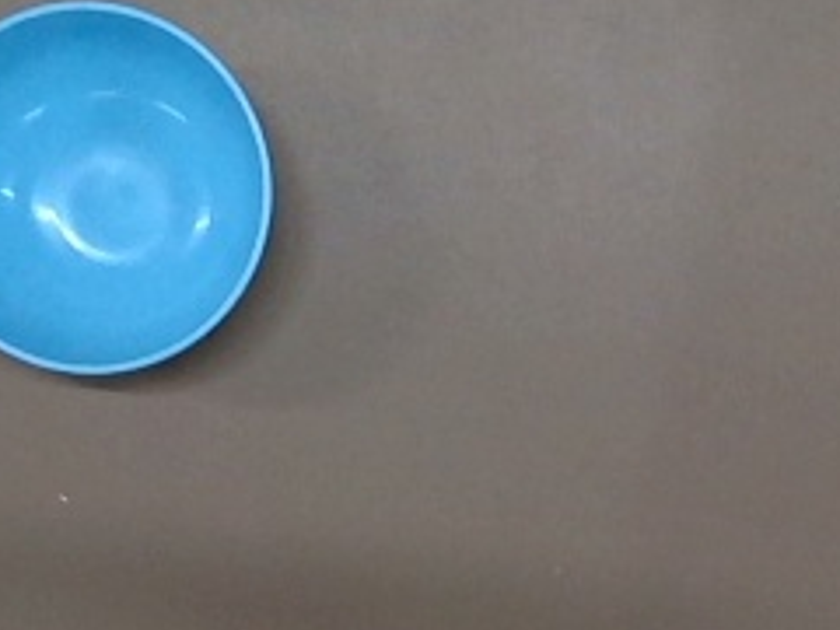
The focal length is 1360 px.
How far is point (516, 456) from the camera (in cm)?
56.0
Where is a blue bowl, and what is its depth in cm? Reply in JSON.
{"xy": [85, 166], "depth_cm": 53.0}
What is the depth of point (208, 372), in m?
0.555
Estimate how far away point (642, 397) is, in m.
0.558
